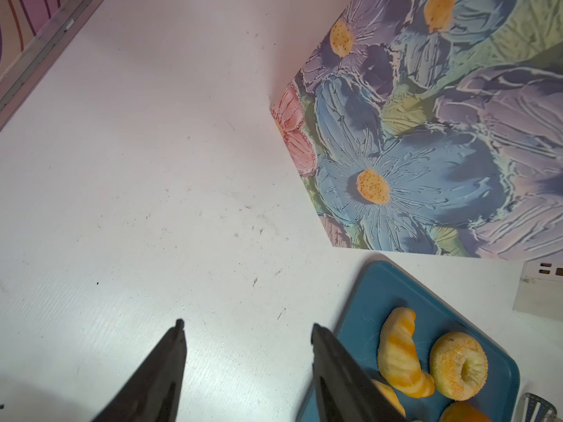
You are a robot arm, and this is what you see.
gripper lateral delta to the large doughnut at pixel (460, 366) (centimeters)	32 right
gripper lateral delta to the blue tray at pixel (387, 291) (centimeters)	21 right
gripper lateral delta to the croissant at pixel (398, 364) (centimeters)	21 right
forward TCP travel left to the croissant at pixel (398, 364) (centimeters)	13
the blue tray at pixel (387, 291) forward distance from tips along the gripper's pointing direction (centimeters)	21
sensor-to-large doughnut at pixel (460, 366) distance (centimeters)	35
